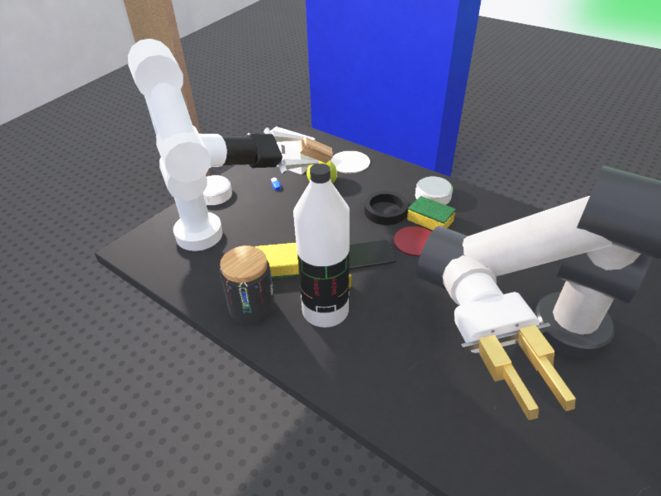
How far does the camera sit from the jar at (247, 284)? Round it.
82 cm

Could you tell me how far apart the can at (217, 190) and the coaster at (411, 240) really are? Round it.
47 cm

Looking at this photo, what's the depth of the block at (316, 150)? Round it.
105 cm

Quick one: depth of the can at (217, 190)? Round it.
115 cm

